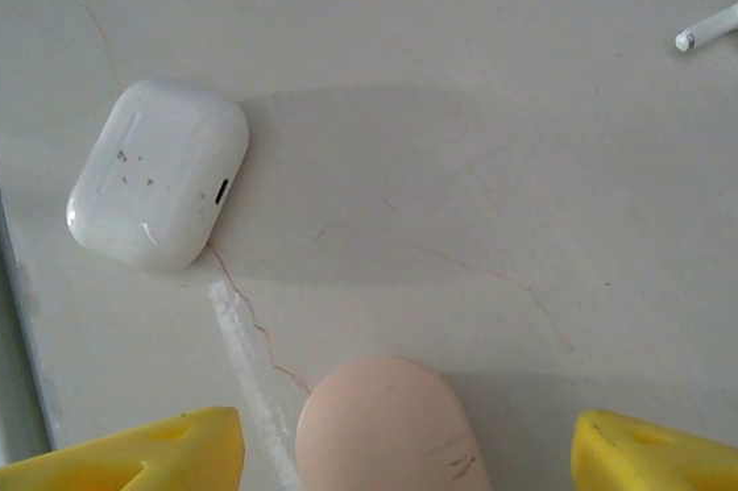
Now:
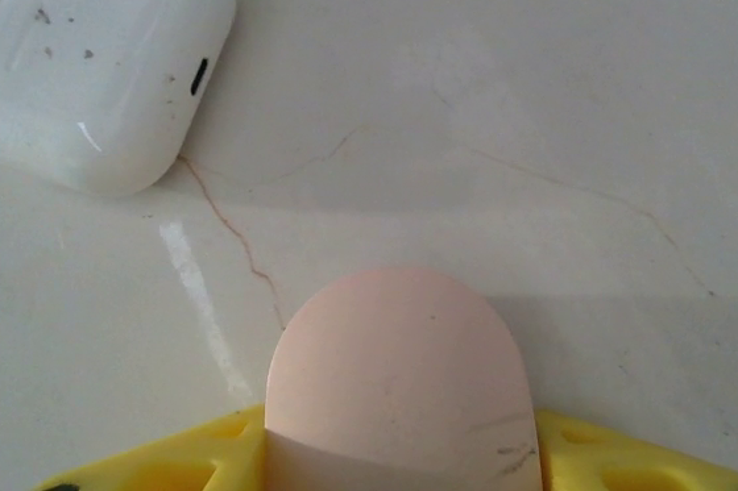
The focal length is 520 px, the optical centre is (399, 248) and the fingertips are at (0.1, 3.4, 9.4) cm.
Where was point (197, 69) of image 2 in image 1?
[219, 187]
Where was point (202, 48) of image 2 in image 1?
[224, 172]
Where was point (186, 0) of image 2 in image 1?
[214, 141]
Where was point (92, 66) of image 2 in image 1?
[152, 189]
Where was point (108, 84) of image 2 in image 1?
[162, 201]
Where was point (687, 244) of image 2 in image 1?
[556, 312]
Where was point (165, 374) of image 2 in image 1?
[193, 399]
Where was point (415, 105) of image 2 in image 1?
[371, 209]
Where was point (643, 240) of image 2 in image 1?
[525, 309]
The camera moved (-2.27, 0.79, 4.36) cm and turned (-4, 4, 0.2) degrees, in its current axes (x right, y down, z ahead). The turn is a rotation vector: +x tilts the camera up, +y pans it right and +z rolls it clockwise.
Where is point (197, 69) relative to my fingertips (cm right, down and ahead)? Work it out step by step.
Same point in image 1: (219, 187)
Lens distortion: small
Corrected for the turn = (219, 187) rotated by (4, -4, -0.2) degrees = (175, 148)
Parallax in y = 148 - 69 = 79 px
Pixels from centre = 148 - 248 = -100 px
Depth = (focal length * move down - pixels from centre * move ahead) / parallax = (520 * 0.79 - (-100) * 4.36) / 79 = (410.8 - (-436)) / 79 = 846.8 / 79 = 10.7 cm
Right of the camera = (x - centre x) * depth / focal length = (197 - 399) * 10.7 / 520 = -4.2 cm
Down from the camera = (y - centre y) * depth / focal length = (69 - 248) * 10.7 / 520 = -3.7 cm
Offset = (right, down, depth) - fingertips = (-4.2, -3.7, 10.7) - (0.1, 3.4, 9.4) = (-4.3, -7.1, 1.3) cm
Would the fingertips close on that exact spot? no
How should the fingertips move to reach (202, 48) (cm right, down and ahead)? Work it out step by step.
Same point in image 1: (224, 172)
Lens distortion: small
Corrected for the turn = (224, 172) rotated by (4, -4, -0.2) degrees = (180, 133)
Parallax in y = 133 - 48 = 85 px
Pixels from centre = 133 - 248 = -115 px
Depth = (focal length * move down - pixels from centre * move ahead) / parallax = (520 * 0.79 - (-115) * 4.36) / 85 = (410.8 - (-501.4)) / 85 = 912.2 / 85 = 10.7 cm
Right of the camera = (x - centre x) * depth / focal length = (202 - 399) * 10.7 / 520 = -4.1 cm
Down from the camera = (y - centre y) * depth / focal length = (48 - 248) * 10.7 / 520 = -4.1 cm
Offset = (right, down, depth) - fingertips = (-4.1, -4.1, 10.7) - (0.1, 3.4, 9.4) = (-4.2, -7.5, 1.3) cm
Would the fingertips close on that exact spot? no
